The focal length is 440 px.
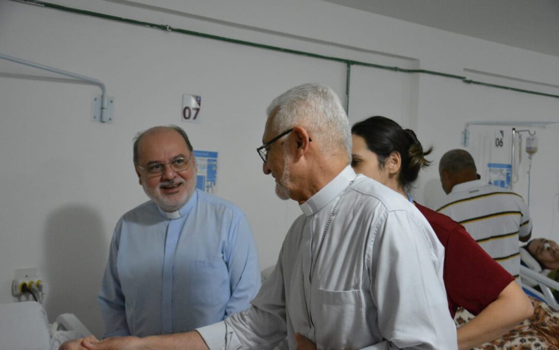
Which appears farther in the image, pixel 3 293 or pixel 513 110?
pixel 513 110

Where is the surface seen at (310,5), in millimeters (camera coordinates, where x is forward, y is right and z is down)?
(3096, 214, -1178)

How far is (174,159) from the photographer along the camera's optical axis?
5.99 feet

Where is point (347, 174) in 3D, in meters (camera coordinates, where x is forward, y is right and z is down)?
(1.04, 0.16, 0.00)

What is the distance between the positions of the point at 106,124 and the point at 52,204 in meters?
0.52

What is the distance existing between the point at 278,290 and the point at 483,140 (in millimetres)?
3483

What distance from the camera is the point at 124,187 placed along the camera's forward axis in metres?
2.57

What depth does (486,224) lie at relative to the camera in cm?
259

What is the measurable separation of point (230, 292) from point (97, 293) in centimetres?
110

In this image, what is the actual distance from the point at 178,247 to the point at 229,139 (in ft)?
3.90

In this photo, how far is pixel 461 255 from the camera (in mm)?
1201

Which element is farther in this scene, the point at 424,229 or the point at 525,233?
the point at 525,233

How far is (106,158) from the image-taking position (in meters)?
2.51

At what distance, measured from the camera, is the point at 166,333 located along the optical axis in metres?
1.75

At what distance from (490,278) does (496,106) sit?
11.5 feet

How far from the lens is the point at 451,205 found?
2572 mm

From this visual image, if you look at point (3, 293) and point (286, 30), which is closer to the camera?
point (3, 293)

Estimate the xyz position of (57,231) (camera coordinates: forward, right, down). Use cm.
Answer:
(240, -120, 30)

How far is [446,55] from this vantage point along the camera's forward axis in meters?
3.79

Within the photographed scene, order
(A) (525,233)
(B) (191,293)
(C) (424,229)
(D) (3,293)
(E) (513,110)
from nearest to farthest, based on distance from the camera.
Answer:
(C) (424,229)
(B) (191,293)
(D) (3,293)
(A) (525,233)
(E) (513,110)

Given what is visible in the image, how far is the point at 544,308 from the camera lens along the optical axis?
2188 millimetres

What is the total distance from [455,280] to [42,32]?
7.51 ft

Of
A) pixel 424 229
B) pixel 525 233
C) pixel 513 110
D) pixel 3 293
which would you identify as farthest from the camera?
pixel 513 110
